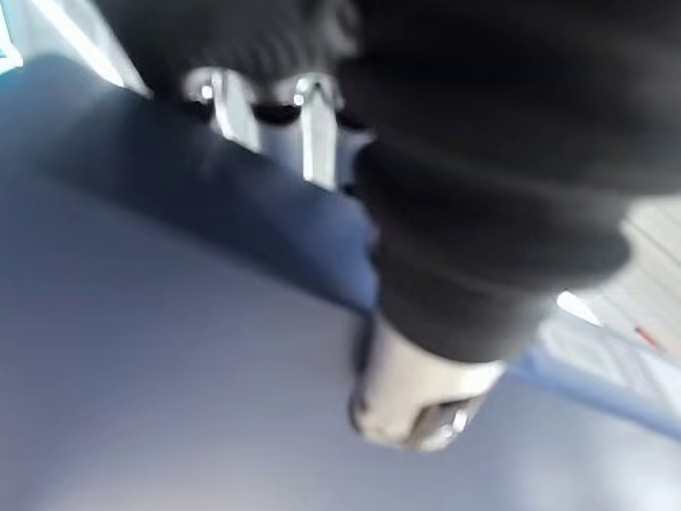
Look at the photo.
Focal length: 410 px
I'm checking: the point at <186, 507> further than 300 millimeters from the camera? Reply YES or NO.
NO

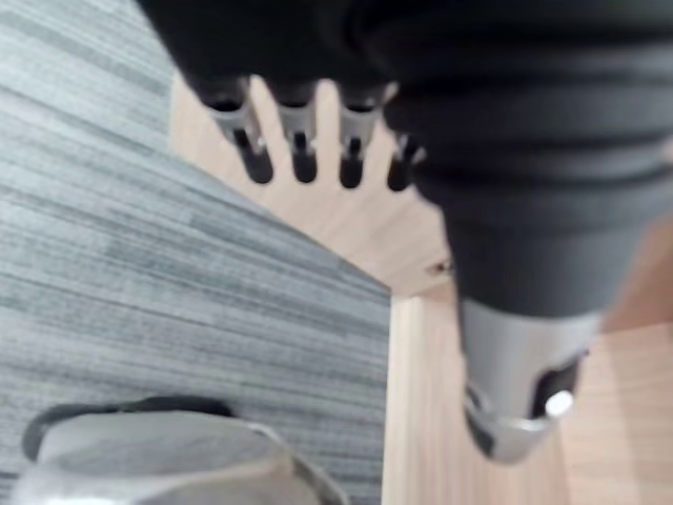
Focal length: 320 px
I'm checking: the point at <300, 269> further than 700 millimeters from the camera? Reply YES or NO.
NO

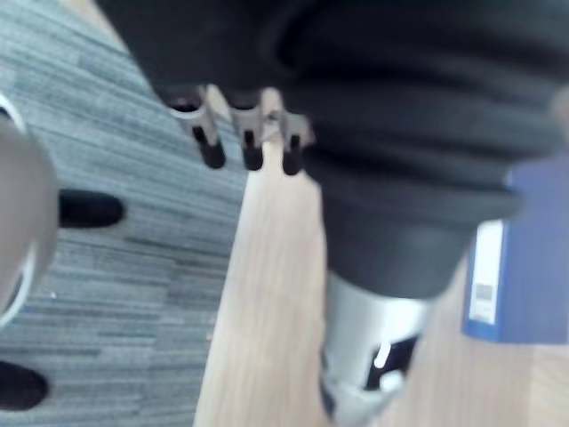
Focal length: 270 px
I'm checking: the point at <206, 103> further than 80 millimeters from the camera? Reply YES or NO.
YES

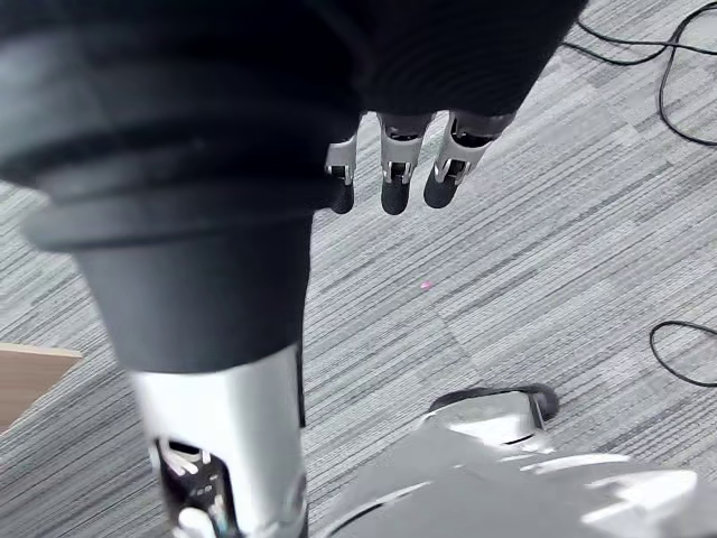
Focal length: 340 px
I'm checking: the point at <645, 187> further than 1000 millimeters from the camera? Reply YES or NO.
NO

